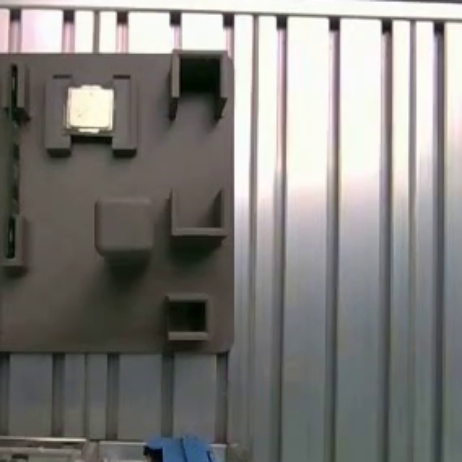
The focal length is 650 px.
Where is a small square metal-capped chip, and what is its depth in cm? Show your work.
Position in the image: (88, 103)
Endpoints: (90, 87), (90, 134)
Size in the image = 134 - 87 = 47 px
Real size ~ 3.4 cm
Distance = focal length * real size / size in the image = 650 * 3.4 / 47 = 47.0 cm
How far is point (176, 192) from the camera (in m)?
0.446
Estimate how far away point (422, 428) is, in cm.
47.0
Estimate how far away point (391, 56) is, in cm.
48.0
